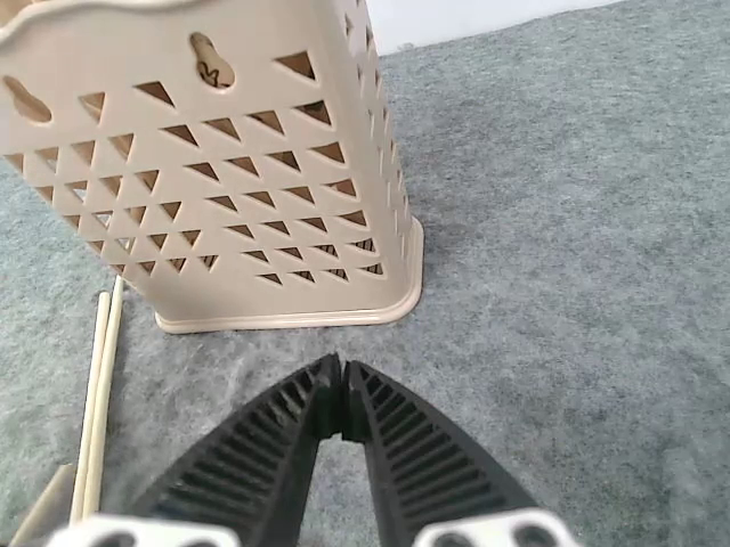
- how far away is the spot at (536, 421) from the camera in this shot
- Around 19.6cm.
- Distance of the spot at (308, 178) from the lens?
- I'd estimate 18.2cm.
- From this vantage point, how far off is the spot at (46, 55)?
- The camera is 15.5cm from the spot at (46, 55).
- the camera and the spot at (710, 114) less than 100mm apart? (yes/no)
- no
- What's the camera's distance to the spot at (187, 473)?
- Maybe 8.8cm.
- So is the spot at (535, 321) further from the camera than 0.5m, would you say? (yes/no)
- no
